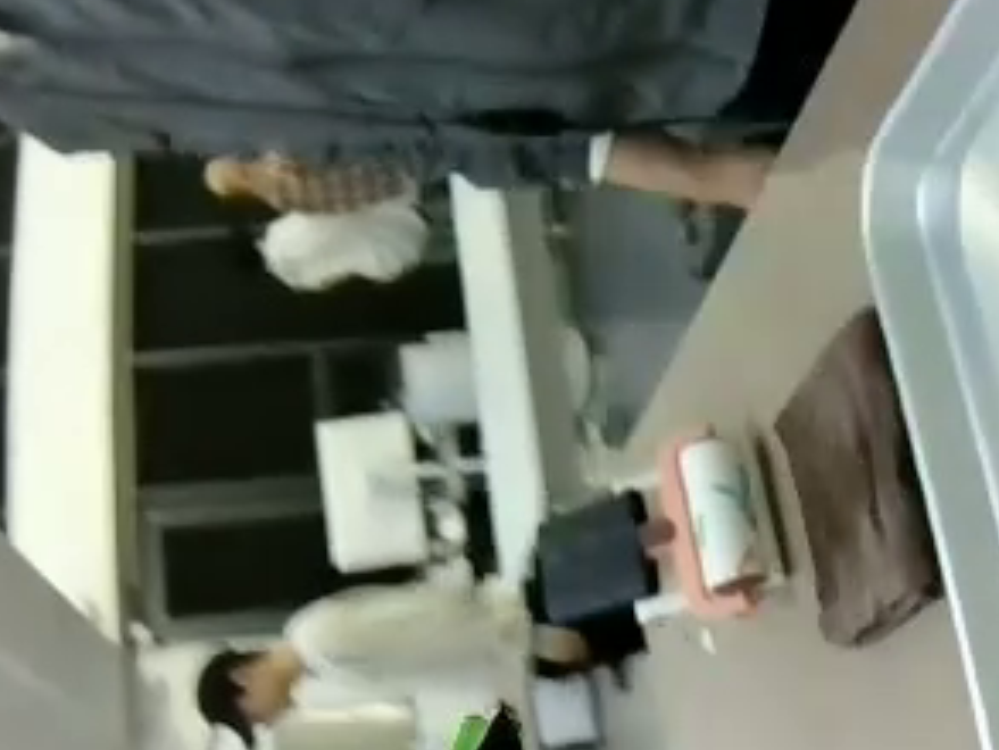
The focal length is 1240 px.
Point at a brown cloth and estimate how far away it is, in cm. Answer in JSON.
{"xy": [843, 431], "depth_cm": 70.0}
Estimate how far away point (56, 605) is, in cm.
484.9
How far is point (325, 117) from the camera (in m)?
0.786
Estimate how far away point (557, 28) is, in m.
0.697
